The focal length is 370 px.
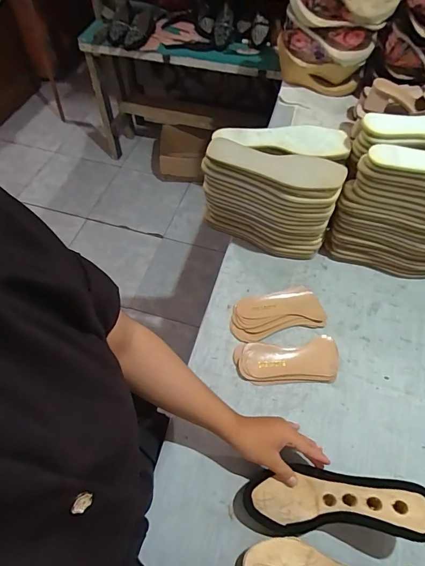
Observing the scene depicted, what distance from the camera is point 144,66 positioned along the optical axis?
2219 mm

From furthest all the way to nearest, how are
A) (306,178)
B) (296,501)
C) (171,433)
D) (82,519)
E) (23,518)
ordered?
(306,178), (171,433), (296,501), (82,519), (23,518)

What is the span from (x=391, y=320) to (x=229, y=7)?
4.829ft

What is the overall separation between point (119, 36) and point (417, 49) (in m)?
1.088

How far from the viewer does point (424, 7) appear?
0.890m

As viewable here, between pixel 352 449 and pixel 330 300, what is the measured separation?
0.879 ft

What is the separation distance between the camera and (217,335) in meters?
0.657

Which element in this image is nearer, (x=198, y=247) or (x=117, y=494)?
(x=117, y=494)

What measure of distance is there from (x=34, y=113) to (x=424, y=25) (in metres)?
2.016

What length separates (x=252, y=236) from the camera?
0.762 meters

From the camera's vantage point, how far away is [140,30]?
1.478 m

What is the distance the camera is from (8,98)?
6.783 ft

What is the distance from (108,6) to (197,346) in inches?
62.61

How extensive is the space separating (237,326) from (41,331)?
44.8 cm

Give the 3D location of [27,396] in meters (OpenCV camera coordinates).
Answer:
(-0.117, 0.072, 0.231)

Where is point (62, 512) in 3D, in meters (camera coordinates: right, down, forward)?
(-0.096, 0.147, 0.236)

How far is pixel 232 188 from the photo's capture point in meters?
0.679

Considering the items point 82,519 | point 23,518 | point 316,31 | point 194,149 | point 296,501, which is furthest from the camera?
point 194,149

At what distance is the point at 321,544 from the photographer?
49.5 cm

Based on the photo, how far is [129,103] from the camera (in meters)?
1.875

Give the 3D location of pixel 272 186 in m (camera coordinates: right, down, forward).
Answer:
(0.102, -0.166, 0.628)

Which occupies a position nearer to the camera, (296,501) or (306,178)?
(296,501)
